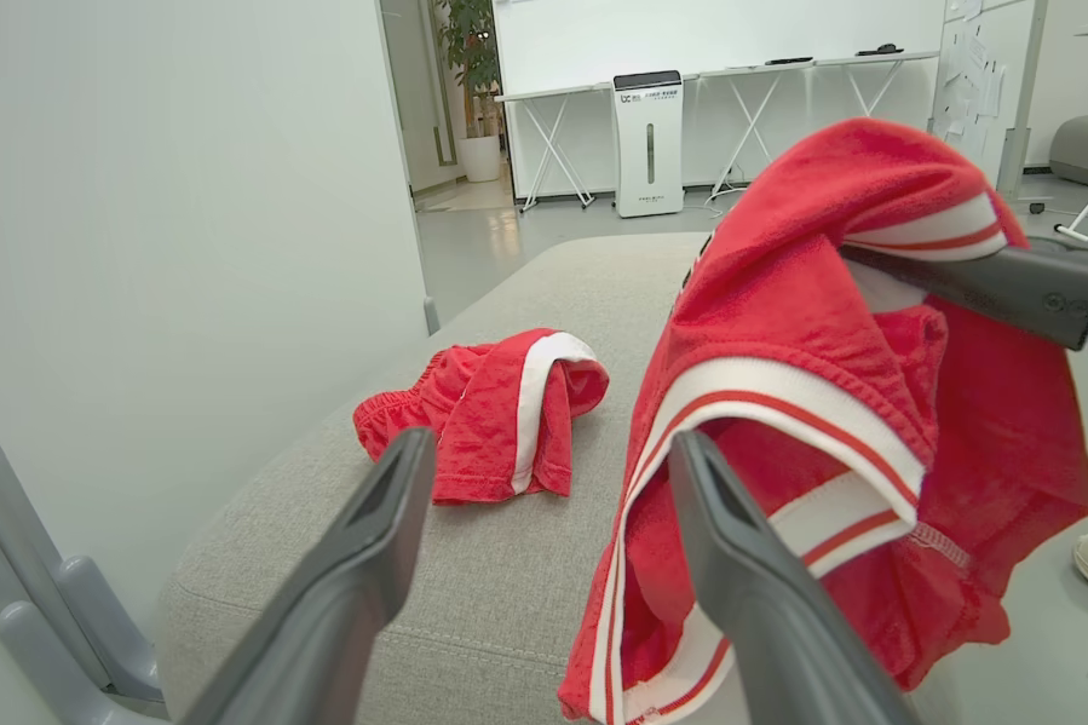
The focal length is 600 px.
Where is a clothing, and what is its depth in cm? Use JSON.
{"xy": [499, 397], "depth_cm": 40.2}
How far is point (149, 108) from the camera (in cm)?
68.3
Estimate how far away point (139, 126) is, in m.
0.67
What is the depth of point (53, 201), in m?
0.58
